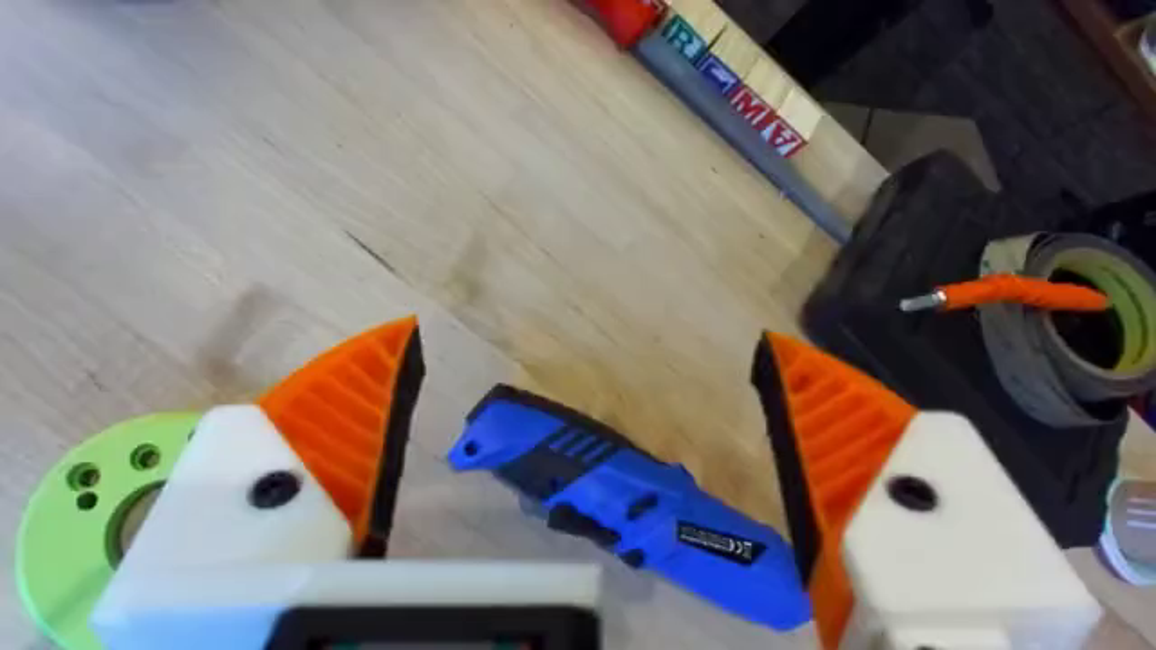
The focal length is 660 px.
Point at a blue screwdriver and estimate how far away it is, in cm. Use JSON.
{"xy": [622, 506], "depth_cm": 30.2}
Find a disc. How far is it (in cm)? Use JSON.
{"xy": [91, 515], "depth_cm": 23.6}
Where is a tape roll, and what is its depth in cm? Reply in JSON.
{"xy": [1066, 325], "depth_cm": 42.0}
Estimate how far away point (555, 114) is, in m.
0.397
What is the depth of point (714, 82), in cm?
44.3
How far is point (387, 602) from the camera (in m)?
0.098
